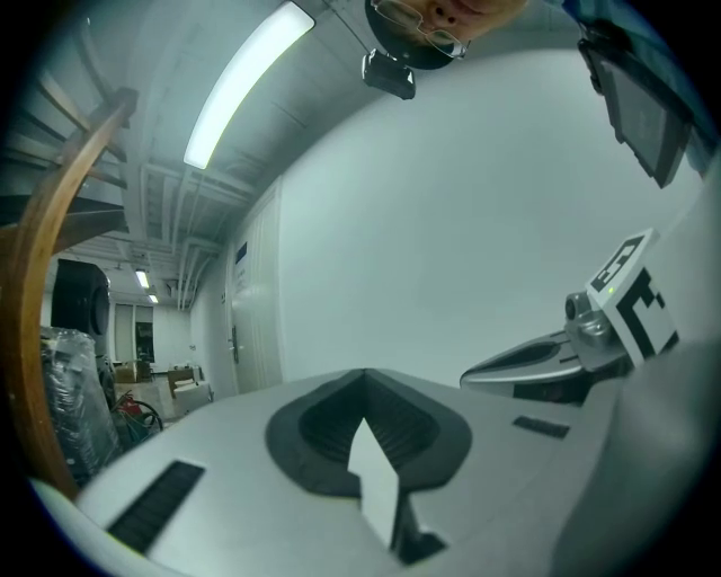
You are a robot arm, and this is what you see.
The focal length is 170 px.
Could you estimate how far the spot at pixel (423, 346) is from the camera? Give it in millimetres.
It's about 423 millimetres away.
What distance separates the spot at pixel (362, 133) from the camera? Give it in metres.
Roughly 0.524 metres from the viewpoint.
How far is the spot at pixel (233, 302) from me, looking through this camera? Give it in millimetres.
Close to 1031 millimetres.
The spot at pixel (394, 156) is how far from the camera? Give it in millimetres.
About 464 millimetres from the camera.
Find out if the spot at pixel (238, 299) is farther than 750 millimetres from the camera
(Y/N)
Y
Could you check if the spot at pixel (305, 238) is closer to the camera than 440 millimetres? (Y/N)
N
